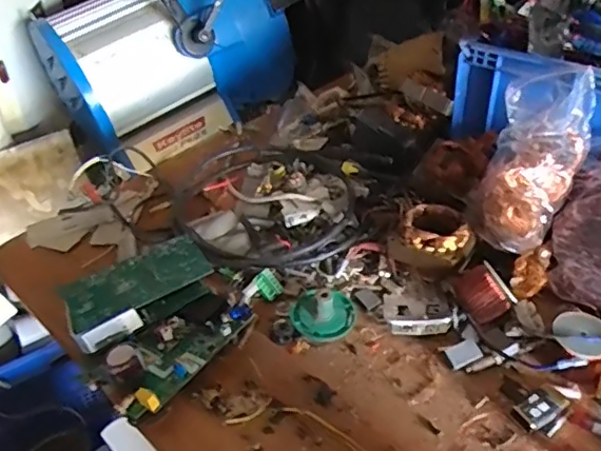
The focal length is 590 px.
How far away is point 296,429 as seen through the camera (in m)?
0.521

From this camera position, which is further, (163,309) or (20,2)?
(20,2)

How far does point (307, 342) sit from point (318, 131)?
38.8 cm

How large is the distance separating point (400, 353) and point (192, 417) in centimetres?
20.9

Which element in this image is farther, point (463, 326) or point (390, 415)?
point (463, 326)

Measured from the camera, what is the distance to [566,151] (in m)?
0.604

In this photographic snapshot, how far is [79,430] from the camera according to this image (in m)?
1.241

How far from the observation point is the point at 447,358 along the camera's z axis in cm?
56.7

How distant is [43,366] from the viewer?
3.683 ft

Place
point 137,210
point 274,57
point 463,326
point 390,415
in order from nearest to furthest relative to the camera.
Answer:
point 390,415 < point 463,326 < point 137,210 < point 274,57

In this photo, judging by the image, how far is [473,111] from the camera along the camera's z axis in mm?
755

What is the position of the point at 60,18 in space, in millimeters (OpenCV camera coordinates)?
(-438, -378, 1067)

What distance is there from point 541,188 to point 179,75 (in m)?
0.740

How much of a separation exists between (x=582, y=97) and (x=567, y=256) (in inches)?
6.70

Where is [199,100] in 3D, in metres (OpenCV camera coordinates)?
(-0.202, -0.251, 1.174)

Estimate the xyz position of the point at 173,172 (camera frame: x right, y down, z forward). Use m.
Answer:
(-0.189, -0.079, 0.869)

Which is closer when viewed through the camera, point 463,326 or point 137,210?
point 463,326

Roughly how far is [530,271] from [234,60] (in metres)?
0.741

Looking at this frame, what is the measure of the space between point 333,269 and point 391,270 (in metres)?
0.067

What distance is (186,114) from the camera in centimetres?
116.4

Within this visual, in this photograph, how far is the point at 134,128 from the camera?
3.728 ft

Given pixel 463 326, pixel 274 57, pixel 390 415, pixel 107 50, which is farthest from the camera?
pixel 274 57

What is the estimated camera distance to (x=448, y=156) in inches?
28.43
